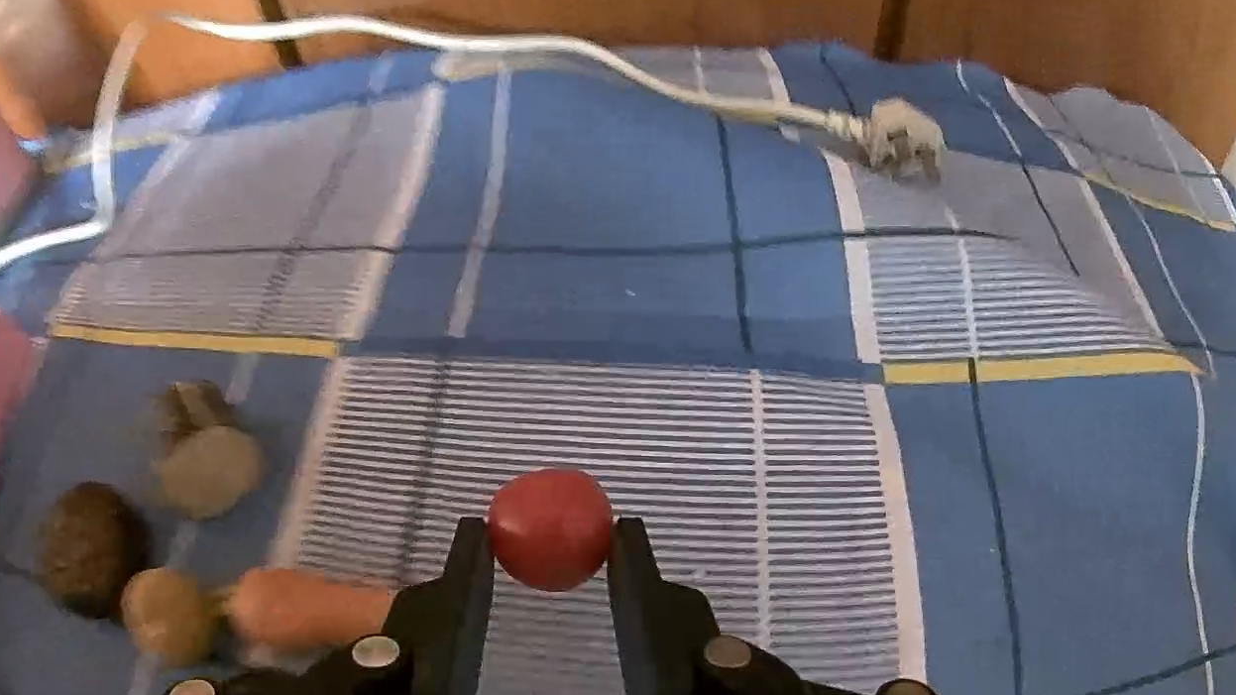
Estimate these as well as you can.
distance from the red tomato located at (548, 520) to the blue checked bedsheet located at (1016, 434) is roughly 15.1 centimeters
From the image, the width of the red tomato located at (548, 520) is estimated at 2.4 centimeters.
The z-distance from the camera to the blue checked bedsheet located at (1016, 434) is 14.8 centimeters.
